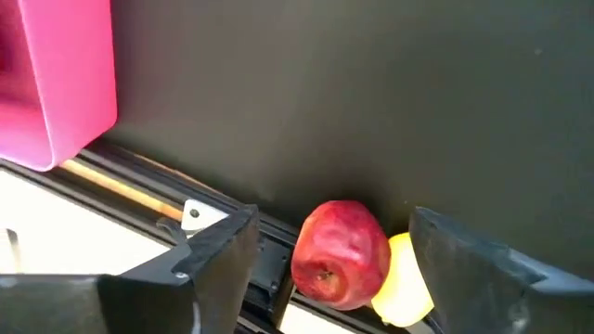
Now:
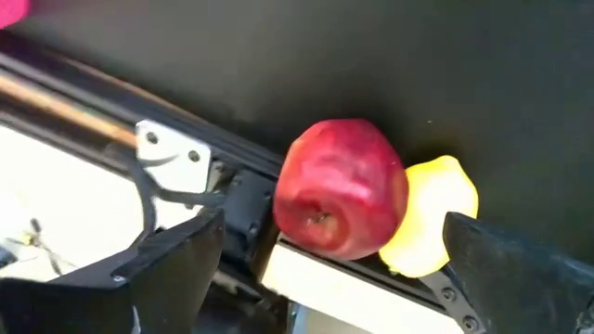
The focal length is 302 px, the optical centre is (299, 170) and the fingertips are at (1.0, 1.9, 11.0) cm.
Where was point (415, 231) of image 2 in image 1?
[397, 287]
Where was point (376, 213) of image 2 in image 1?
[366, 272]
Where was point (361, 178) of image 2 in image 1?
[355, 246]
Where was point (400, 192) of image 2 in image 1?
[384, 256]
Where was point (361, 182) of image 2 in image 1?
[355, 249]
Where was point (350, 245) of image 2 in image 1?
[349, 296]
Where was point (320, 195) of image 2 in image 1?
[326, 259]
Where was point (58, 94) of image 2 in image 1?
[126, 180]
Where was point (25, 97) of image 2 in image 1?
[102, 183]
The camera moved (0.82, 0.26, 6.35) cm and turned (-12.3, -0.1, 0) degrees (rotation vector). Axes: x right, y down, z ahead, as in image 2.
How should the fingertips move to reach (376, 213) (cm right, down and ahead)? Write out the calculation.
In image 1: (366, 272)
Lens distortion: small
With the camera's turn undone = (366, 272) rotated by (12.3, 0.1, 0) degrees = (363, 204)
Parallax in x = 363 − 376 = -13 px
Pixels from centre = 363 − 299 = 64 px
Depth = (focal length × move right − pixels from centre × move ahead) / parallax = (302 × 0.82 − 64 × 6.35) / (-13) = (247.64 − 406.4) / (-13) = -158.76 / (-13) = 12.2 cm
Right of the camera = (x − centre x) × depth / focal length = (376 − 299) × 12.2 / 302 = 3.1 cm
Down from the camera = (y − centre y) × depth / focal length = (213 − 170) × 12.2 / 302 = 1.7 cm
Offset = (right, down, depth) − fingertips = (3.1, 1.7, 12.2) − (1.0, 1.9, 11.0) = (2.1, -0.2, 1.2) cm
Between the fingers? maybe
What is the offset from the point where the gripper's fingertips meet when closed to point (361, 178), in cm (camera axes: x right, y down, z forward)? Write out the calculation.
In image 1: (355, 246)
Lens distortion: small
With the camera's turn undone = (355, 246) rotated by (12.3, 0.1, 0) degrees = (354, 180)
Parallax in x = 354 − 361 = -7 px, too small to triangulate
Depth ≈ 13.0 cm
Right of the camera = (x − centre x) × depth / focal length = (361 − 299) × 13.0 / 302 = 2.7 cm
Down from the camera = (y − centre y) × depth / focal length = (178 − 170) × 13.0 / 302 = 0.3 cm
Offset = (right, down, depth) − fingertips = (2.7, 0.3, 13.0) − (1.0, 1.9, 11.0) = (1.7, -1.6, 2.0) cm
Between the fingers? no
